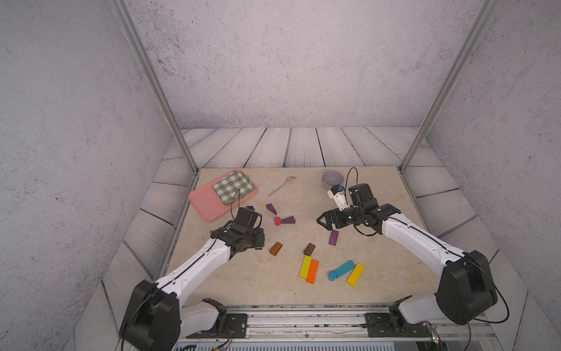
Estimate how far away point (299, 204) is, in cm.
107.7
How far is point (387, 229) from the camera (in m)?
0.580
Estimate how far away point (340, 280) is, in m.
0.848
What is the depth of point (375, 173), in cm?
123.2
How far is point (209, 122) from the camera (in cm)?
105.6
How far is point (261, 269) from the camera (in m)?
0.879
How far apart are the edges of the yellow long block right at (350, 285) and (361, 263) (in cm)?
9.3
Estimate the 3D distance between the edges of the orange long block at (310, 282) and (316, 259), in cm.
9.0
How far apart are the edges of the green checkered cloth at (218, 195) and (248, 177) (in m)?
0.178
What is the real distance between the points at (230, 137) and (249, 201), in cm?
34.3
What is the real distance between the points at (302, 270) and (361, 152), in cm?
70.4
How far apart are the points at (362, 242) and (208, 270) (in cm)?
66.8
